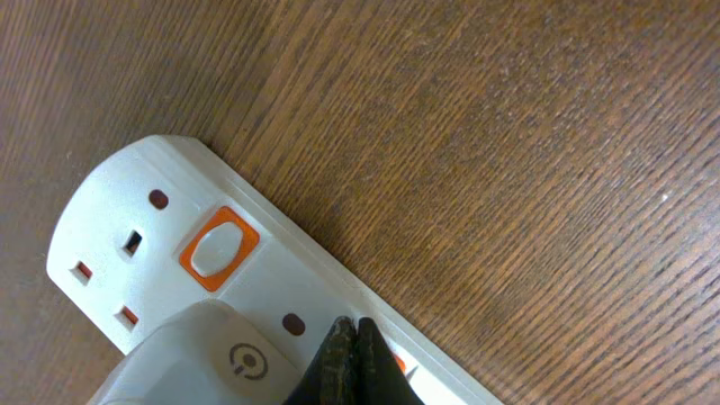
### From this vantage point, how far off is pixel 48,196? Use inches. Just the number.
6.2

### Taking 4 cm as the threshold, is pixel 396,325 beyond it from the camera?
yes

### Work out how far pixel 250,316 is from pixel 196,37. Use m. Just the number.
0.098

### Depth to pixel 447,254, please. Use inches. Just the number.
4.4

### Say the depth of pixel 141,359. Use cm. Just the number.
7.9

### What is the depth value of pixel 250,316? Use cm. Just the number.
10.3

